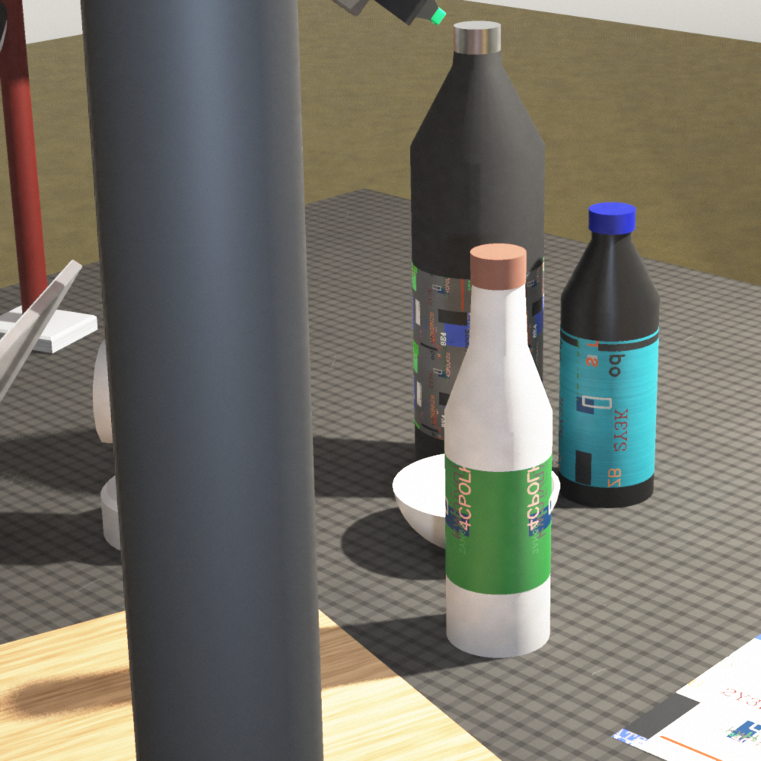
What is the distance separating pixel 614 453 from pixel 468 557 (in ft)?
0.721

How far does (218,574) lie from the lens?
0.528 meters

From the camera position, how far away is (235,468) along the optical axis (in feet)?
1.699

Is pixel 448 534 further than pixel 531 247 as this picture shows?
No

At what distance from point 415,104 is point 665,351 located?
3680 millimetres

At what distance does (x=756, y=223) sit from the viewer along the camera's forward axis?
399.7 centimetres

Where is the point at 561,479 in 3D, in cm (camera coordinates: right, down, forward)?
(12.2, 6.7, 127.2)

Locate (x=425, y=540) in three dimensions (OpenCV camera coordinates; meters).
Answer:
(0.029, 0.103, 1.213)

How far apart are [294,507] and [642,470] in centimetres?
74.5

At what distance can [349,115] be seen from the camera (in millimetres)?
5033

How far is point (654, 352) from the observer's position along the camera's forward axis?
1232 millimetres

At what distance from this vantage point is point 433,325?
4.073ft

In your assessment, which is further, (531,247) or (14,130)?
(14,130)

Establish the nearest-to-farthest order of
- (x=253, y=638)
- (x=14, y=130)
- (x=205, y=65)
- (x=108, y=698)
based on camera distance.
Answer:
1. (x=205, y=65)
2. (x=253, y=638)
3. (x=108, y=698)
4. (x=14, y=130)

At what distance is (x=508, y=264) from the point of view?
3.288 ft

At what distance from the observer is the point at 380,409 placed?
4.682 feet

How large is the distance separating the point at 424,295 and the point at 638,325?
0.464 feet
